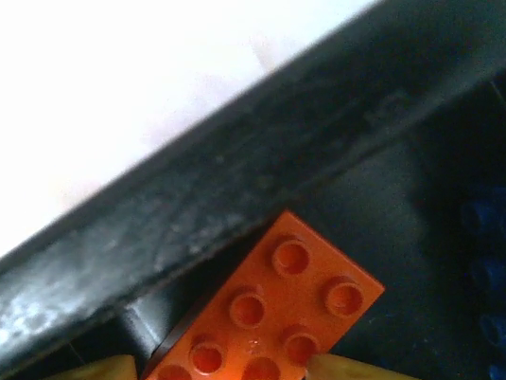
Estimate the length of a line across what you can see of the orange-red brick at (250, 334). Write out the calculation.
Actual size ≈ 3.1 cm
Edge pixels: (210, 300), (303, 378)
Size in pixels = √((303 - 210)² + (378 - 300)²) = 121 px
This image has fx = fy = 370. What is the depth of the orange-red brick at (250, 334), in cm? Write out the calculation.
Depth = focal length × actual size / size in pixels = 370 × 3.1 / 121 = 9.5 cm
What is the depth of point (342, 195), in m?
0.109
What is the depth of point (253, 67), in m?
0.101
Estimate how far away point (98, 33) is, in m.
0.102
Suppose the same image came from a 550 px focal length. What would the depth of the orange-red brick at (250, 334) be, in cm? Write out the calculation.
Depth = focal length × actual size / size in pixels = 550 × 3.1 / 121 = 14.1 cm
